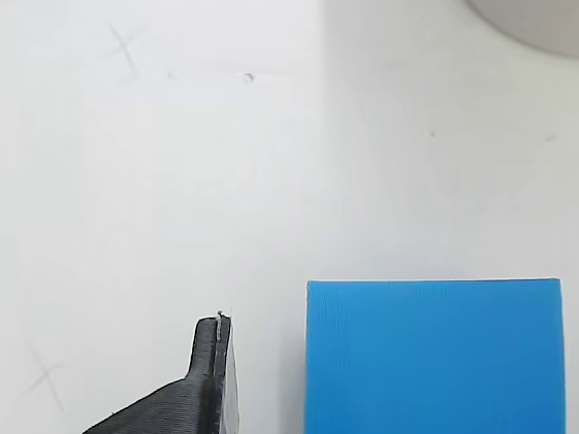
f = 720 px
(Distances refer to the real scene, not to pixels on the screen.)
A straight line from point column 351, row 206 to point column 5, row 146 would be 10.9 cm long.
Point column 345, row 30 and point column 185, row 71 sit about 5.1 cm from each other.
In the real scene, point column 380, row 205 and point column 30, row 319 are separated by 10.4 cm, point to point.
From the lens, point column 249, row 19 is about 21.6 cm away.
